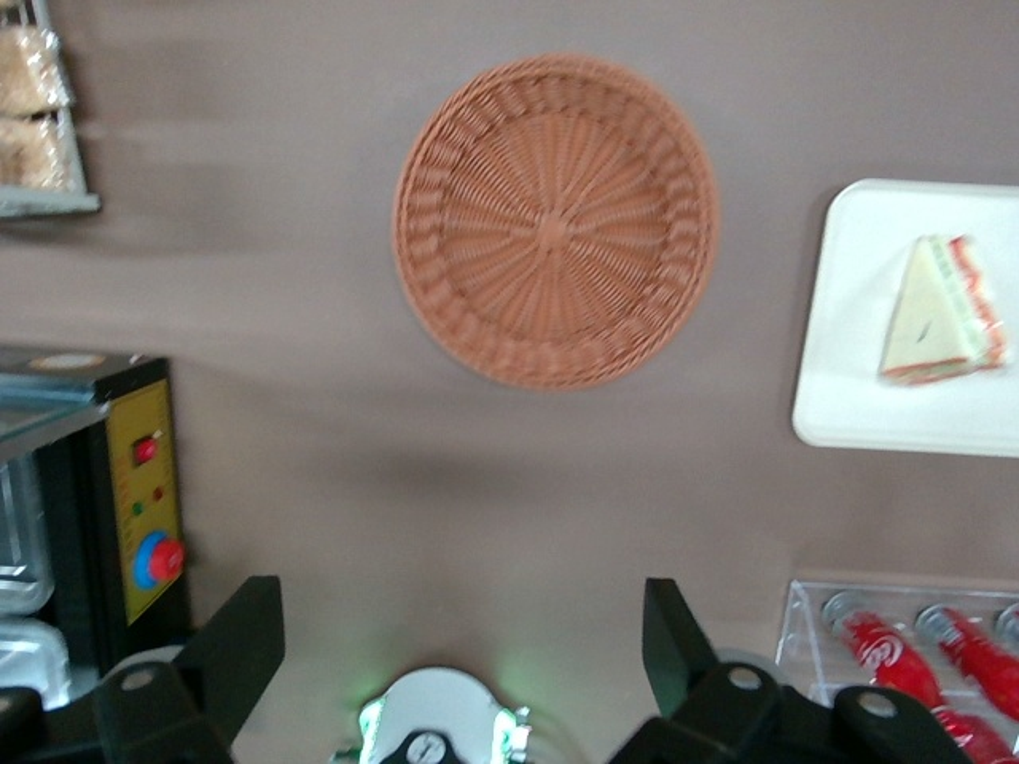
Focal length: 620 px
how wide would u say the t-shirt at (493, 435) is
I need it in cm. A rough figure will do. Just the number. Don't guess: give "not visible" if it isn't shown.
not visible
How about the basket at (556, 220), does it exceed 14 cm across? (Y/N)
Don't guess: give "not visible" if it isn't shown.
Y
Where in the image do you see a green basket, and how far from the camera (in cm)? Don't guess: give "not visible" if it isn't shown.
not visible
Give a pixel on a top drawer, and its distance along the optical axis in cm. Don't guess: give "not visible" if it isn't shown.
not visible
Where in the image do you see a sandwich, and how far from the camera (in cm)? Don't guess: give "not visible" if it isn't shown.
(943, 311), 57 cm
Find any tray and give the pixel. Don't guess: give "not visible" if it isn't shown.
(868, 319)
